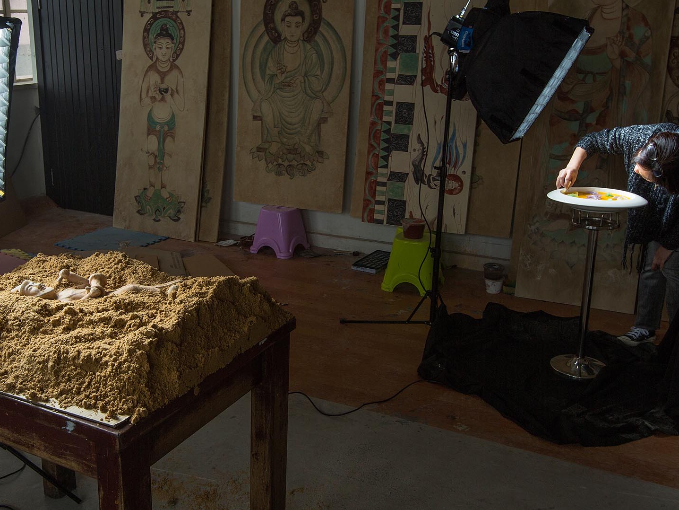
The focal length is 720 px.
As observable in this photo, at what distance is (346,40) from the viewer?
16.0ft

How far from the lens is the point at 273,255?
17.2 feet

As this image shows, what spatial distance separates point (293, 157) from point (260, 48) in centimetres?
82

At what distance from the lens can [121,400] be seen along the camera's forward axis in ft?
4.93

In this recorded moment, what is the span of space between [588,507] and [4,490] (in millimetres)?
2074

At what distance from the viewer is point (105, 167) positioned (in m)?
6.08

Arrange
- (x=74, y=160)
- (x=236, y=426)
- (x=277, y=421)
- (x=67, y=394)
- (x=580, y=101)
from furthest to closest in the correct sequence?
(x=74, y=160)
(x=580, y=101)
(x=236, y=426)
(x=277, y=421)
(x=67, y=394)

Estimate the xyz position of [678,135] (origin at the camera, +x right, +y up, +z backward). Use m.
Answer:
(1.54, 0.55, -3.47)

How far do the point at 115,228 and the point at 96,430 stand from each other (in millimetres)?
4518

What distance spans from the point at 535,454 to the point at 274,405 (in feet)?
4.38

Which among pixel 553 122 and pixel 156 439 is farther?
pixel 553 122

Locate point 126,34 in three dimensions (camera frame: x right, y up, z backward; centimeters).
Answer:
(-167, 173, -550)

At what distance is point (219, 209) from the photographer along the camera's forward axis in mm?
5479

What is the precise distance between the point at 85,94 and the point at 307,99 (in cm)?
217

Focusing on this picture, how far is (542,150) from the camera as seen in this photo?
4.42 m

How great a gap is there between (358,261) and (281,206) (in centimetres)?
76

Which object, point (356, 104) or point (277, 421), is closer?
point (277, 421)

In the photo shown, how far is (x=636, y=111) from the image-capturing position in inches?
167

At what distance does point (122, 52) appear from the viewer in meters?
5.61

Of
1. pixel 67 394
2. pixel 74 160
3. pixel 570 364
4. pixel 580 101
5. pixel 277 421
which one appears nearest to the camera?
pixel 67 394

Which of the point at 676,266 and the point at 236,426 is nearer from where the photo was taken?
the point at 236,426

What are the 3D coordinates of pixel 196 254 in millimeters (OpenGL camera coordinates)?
(-1037, 2, -5136)

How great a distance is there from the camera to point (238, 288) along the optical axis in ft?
6.36
